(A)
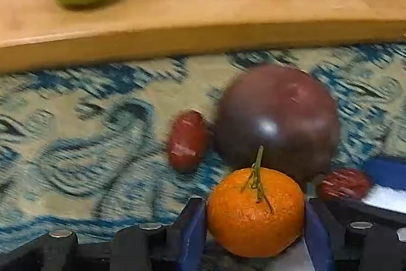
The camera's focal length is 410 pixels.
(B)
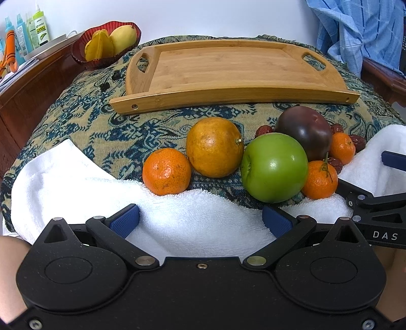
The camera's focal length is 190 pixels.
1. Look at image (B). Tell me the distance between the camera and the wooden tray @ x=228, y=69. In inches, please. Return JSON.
{"value_in": 11.6}
